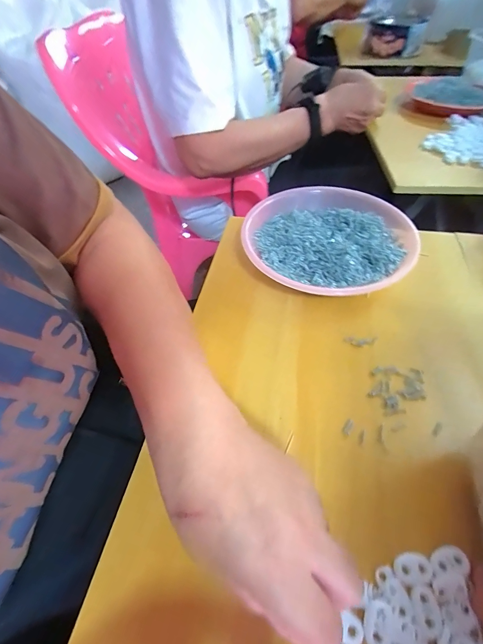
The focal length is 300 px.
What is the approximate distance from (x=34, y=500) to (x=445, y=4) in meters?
1.666

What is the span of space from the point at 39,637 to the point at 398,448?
28.7cm

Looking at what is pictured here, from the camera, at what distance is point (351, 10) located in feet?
3.667

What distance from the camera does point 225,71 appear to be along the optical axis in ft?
1.666

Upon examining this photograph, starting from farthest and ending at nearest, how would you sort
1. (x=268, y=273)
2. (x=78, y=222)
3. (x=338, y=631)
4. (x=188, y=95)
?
(x=188, y=95)
(x=268, y=273)
(x=78, y=222)
(x=338, y=631)

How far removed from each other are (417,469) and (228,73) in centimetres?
60.4

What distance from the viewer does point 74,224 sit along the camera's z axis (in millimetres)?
224

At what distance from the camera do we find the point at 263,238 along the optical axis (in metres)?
0.359

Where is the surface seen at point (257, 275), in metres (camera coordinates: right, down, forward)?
(0.020, -0.053, 0.349)

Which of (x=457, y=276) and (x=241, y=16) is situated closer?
(x=457, y=276)

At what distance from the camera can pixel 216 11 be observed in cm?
46.3

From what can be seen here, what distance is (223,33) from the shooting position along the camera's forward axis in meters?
0.482

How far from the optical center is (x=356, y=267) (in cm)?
32.2

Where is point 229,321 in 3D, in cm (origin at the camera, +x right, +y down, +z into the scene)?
(-1.3, 0.0, 34.6)

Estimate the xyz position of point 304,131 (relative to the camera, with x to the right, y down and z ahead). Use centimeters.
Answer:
(10.5, -30.9, 50.0)

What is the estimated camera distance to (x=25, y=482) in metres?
0.169

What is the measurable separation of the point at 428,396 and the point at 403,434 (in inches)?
1.69

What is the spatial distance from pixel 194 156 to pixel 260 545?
20.05 inches

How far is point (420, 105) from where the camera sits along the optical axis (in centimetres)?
65.1

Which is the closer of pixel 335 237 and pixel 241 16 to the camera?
pixel 335 237

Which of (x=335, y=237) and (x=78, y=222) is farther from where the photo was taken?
(x=335, y=237)

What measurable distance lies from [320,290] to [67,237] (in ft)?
0.691

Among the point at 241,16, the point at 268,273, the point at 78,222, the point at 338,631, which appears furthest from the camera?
the point at 241,16
